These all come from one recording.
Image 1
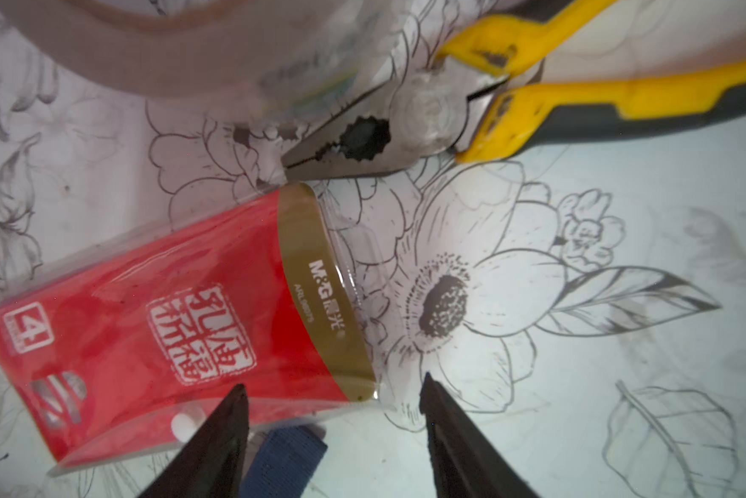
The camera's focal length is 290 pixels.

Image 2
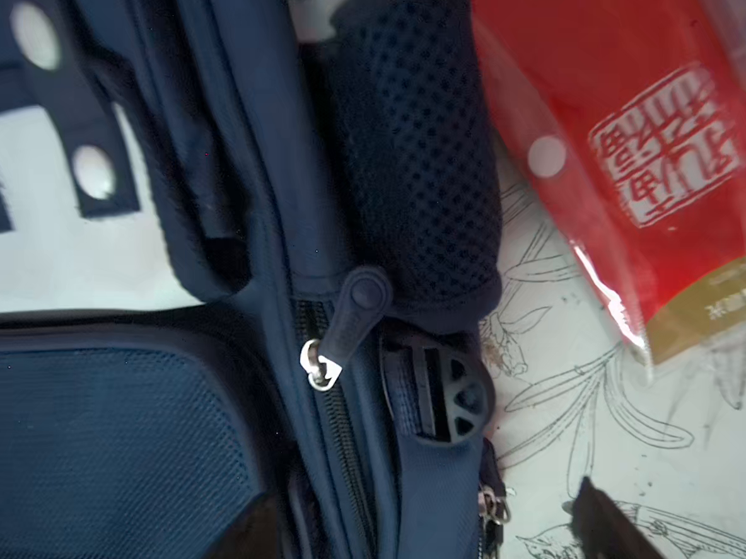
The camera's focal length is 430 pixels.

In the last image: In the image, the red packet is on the right.
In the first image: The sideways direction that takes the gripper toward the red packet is left.
